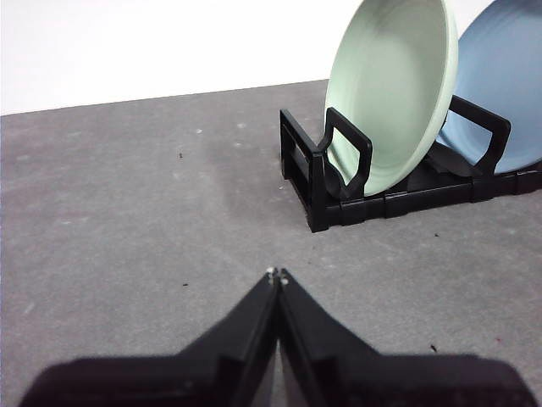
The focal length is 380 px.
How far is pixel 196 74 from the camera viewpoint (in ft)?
2.40

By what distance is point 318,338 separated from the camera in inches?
3.32

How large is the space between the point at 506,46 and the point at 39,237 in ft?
1.71

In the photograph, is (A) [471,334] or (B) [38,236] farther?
(B) [38,236]

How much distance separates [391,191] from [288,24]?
492 mm

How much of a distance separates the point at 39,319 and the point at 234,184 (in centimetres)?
22.5

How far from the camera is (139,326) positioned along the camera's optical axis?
269mm

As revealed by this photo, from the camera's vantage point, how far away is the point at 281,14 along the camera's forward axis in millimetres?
711

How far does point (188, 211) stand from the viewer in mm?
392

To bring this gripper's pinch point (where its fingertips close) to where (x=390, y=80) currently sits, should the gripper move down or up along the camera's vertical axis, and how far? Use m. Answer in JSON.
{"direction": "up", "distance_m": 0.146}

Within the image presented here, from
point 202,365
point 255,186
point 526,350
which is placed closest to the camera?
point 202,365

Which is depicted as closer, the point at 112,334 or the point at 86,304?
the point at 112,334

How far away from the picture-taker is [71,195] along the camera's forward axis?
430 millimetres

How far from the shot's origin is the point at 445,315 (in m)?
0.27

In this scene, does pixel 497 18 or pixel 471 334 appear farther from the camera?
pixel 497 18

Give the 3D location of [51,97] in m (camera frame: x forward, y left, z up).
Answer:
(0.694, 0.406, 0.190)

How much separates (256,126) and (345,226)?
0.28 meters

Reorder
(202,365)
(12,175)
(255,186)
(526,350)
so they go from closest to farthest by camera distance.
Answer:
(202,365) → (526,350) → (255,186) → (12,175)

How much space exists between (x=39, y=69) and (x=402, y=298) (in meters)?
0.70

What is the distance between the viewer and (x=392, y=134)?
0.36 meters

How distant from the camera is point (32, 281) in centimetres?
31.3

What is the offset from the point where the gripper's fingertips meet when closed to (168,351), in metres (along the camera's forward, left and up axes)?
(0.120, 0.071, -0.069)

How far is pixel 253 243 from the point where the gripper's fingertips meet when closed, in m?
0.21

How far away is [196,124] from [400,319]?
0.45m

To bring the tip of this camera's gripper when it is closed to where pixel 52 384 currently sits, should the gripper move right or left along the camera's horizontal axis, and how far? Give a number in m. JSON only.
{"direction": "left", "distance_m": 0.031}

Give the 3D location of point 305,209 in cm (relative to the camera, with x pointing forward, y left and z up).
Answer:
(38.6, -2.8, -0.6)

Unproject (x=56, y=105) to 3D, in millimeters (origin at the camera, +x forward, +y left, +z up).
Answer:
(703, 402, 179)
